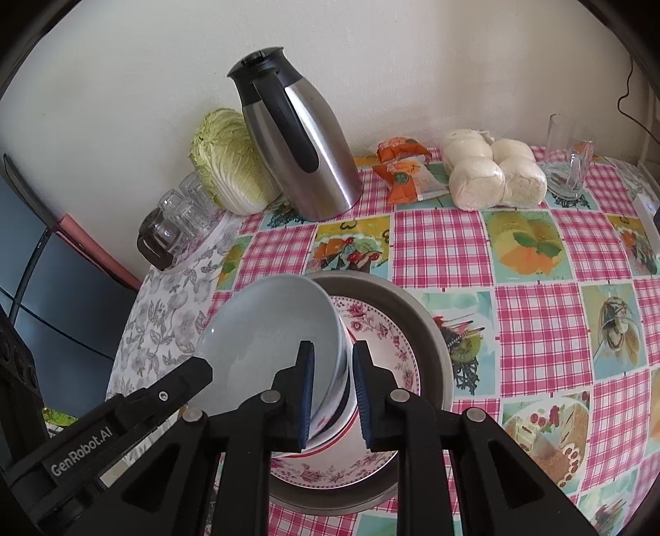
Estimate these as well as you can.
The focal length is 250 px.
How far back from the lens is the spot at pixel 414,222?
~32.2 cm
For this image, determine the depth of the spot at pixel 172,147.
~49.3 cm
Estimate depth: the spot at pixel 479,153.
~25.8 cm
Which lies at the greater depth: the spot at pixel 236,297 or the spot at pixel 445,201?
the spot at pixel 445,201
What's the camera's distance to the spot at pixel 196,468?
~4.8 cm
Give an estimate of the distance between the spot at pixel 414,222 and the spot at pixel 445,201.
~6.3 cm
